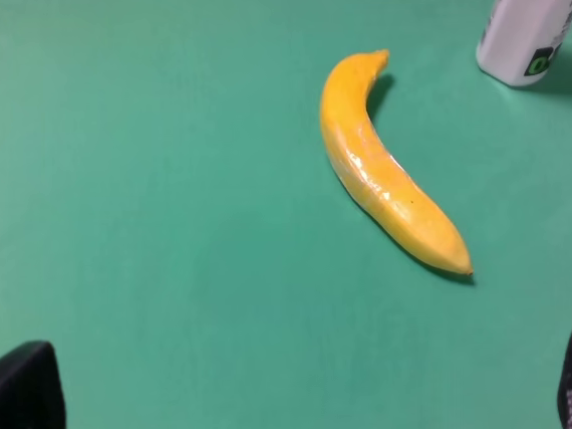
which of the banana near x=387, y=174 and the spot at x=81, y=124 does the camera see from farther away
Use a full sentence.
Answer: Comparing how far the banana near x=387, y=174 and the spot at x=81, y=124 are from the camera, the farther is the spot at x=81, y=124.
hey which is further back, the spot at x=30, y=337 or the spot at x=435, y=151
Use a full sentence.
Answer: Depth comparison of the spot at x=30, y=337 and the spot at x=435, y=151: the farther is the spot at x=435, y=151.
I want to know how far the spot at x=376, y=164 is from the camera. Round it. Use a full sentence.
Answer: The distance from the camera to the spot at x=376, y=164 is 41 cm.
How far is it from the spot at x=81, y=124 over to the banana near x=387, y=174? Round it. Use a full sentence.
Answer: The straight-line distance between the spot at x=81, y=124 and the banana near x=387, y=174 is 24 cm.
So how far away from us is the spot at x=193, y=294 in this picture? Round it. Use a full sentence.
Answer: The spot at x=193, y=294 sits 40 cm from the camera.
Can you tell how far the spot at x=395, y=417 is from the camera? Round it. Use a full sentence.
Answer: The camera is separated from the spot at x=395, y=417 by 36 cm.
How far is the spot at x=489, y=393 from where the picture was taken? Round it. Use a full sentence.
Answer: The estimated depth of the spot at x=489, y=393 from the camera is 37 cm.
